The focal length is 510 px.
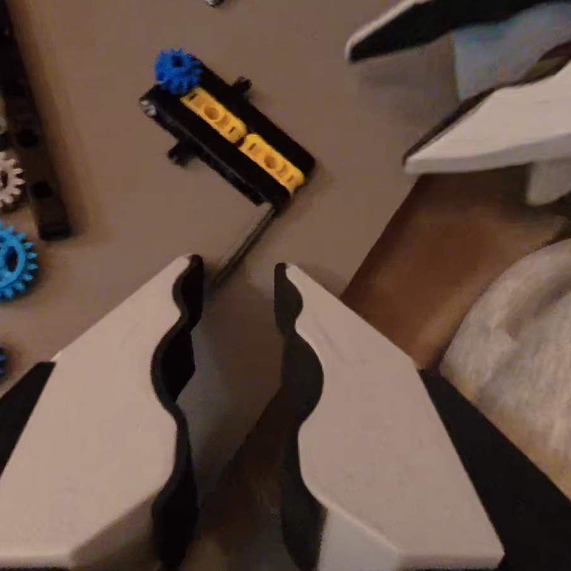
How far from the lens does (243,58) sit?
18.4cm

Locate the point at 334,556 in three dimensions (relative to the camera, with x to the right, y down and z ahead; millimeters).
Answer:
(6, 38, 70)

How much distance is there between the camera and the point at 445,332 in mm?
190

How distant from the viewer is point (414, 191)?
202mm

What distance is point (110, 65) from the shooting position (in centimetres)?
16.3

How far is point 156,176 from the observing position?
158 mm

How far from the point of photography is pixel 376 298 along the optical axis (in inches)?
7.22

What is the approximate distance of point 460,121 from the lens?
0.146m

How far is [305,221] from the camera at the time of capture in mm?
174

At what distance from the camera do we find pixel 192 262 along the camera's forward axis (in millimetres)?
128
